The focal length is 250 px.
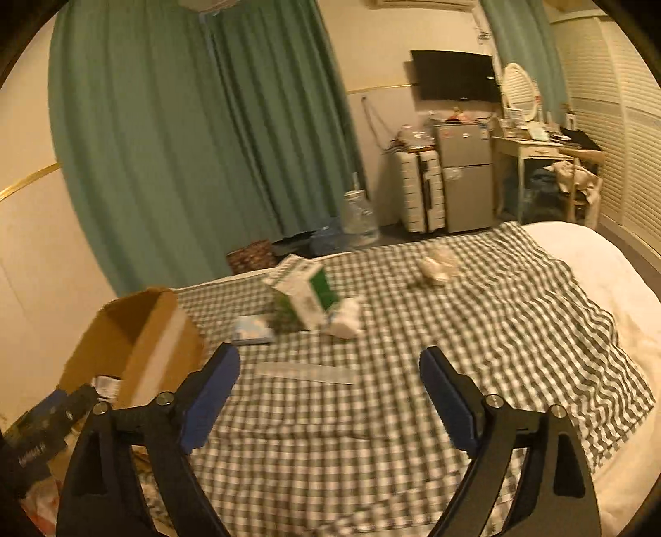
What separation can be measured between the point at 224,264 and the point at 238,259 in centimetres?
20.7

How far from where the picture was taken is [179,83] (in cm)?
100.5

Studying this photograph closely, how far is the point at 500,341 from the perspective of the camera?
0.290 meters

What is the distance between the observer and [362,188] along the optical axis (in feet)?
6.412

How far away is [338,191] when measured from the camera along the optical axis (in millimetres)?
2014

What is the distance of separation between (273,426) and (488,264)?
0.448 meters

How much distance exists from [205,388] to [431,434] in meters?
0.253

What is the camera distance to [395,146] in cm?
164.0

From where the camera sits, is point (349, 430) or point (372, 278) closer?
point (349, 430)

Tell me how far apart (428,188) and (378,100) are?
79.4cm

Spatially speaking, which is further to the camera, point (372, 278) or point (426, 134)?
point (426, 134)

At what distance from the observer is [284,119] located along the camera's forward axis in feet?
5.630

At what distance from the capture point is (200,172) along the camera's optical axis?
4.191 ft

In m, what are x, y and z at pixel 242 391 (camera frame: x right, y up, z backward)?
(-0.131, -0.171, -0.336)

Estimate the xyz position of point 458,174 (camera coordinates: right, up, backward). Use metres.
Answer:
(0.840, 0.669, -1.429)

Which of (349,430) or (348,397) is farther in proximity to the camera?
(348,397)

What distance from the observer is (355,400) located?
293 millimetres

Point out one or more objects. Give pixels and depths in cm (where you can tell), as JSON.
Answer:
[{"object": "pale crumpled wad", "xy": [435, 262], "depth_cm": 39.6}, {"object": "tilted green-and-white carton", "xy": [307, 295], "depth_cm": 38.8}, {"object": "small blue-and-white packet", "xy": [252, 330], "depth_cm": 40.9}, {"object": "flat clear plastic ruler", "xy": [305, 373]}]
